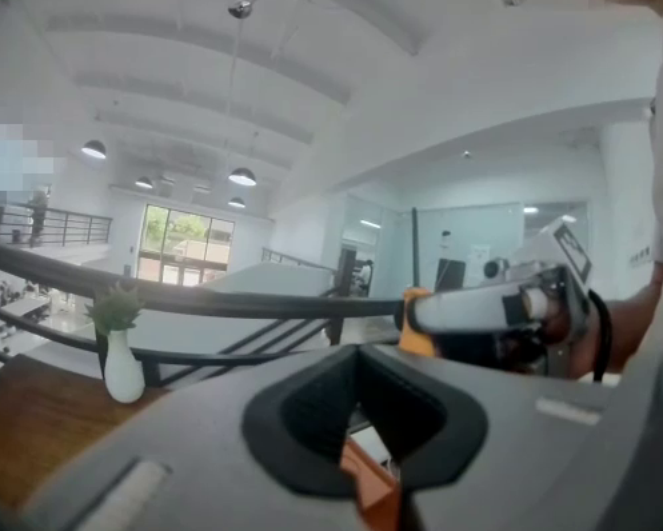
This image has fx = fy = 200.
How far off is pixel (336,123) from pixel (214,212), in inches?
205.1 in

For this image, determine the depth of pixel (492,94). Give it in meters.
0.865 m

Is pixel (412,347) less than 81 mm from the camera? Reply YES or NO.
NO

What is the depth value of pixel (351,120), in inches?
104.0 in

